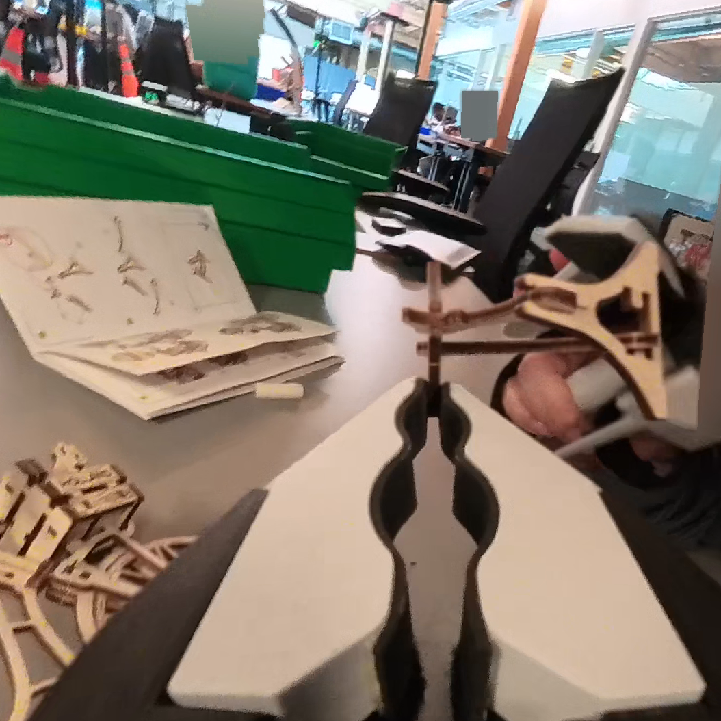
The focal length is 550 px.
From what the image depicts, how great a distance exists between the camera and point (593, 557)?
7.4 cm

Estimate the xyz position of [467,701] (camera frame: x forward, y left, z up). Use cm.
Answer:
(16.8, -3.6, -11.7)

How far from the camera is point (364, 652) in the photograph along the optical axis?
2.53 inches

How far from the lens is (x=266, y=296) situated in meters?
0.510

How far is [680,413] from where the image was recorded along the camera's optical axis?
15.8 cm

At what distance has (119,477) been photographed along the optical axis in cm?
19.1

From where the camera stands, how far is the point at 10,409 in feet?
0.929

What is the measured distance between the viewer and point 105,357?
0.305m

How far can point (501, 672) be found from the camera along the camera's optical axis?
0.207 feet

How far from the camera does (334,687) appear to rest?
0.203ft
